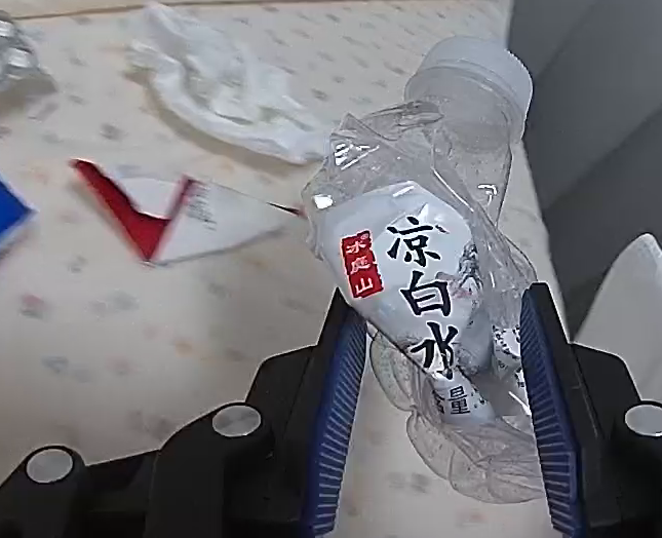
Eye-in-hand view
Estimate how far from the lens the spot at (562, 397) is.
8.6 centimetres
For this image, is the spot at (196, 68) less than 40 centimetres away from the camera?
yes
Kindly provide the distance between the spot at (652, 510) and the spot at (378, 392).
16.9 centimetres
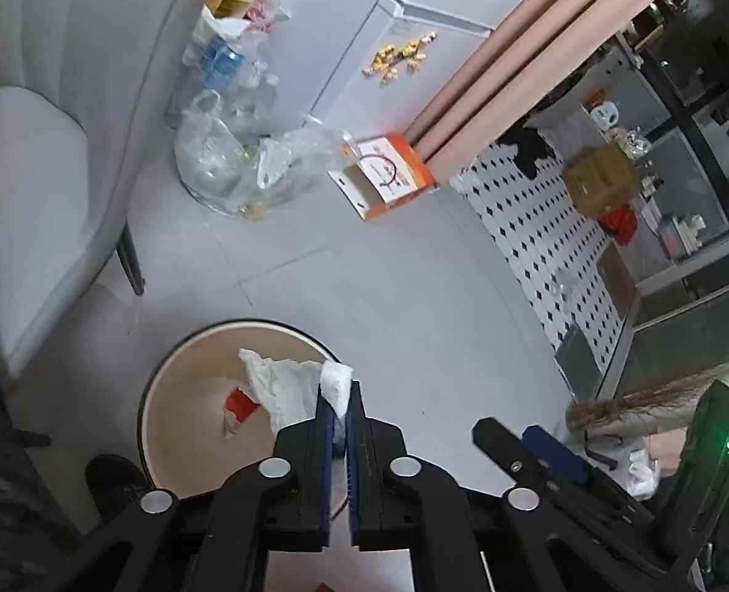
Estimate how far from the lens the spot at (600, 84) is.
178.3 centimetres
For this image, is the spot at (364, 158) less than 69 centimetres away from the camera?
no
Kindly provide the distance between the spot at (503, 284) and the spot at (451, 279).
26.8 centimetres
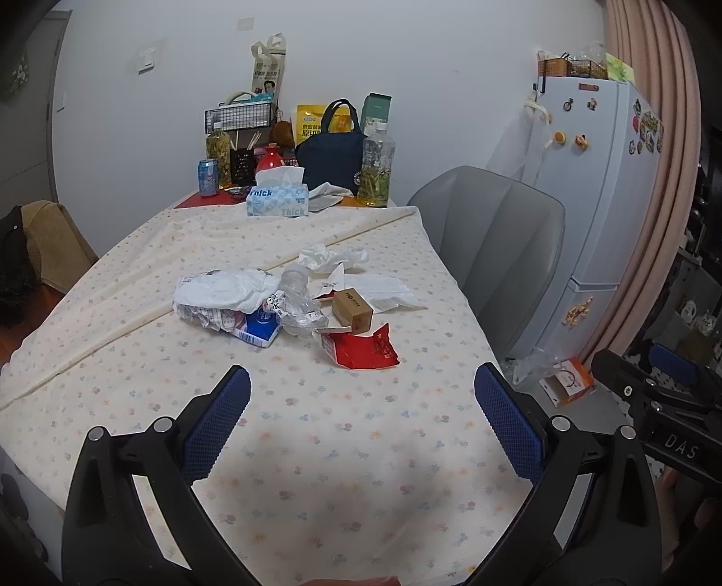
Estimate how far from the lens the spot at (300, 72) is.
81.6 centimetres
For this image, is the spot at (231, 258) less than 30 centimetres away from the camera?
no
Kindly provide the distance between the spot at (548, 181) and the spot at (503, 288).
72.9 centimetres
